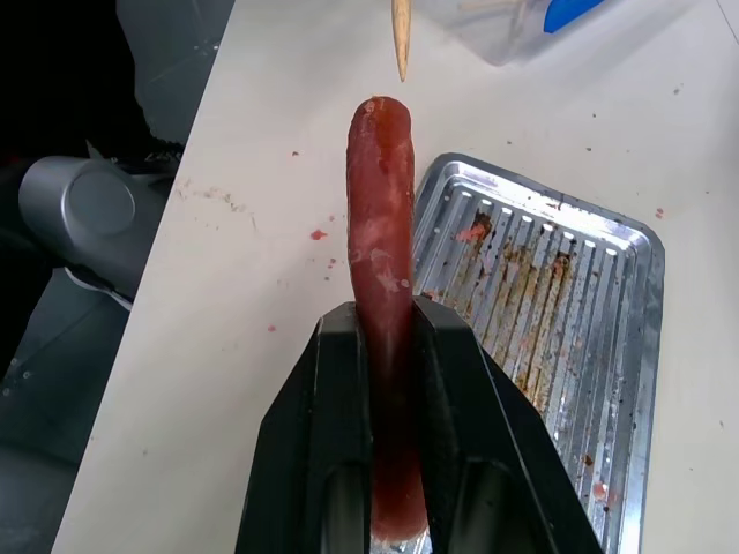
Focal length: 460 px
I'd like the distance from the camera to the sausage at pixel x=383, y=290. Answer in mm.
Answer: 83 mm
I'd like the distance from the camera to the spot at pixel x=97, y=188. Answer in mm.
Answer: 377 mm
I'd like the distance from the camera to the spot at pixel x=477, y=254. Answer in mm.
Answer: 243 mm
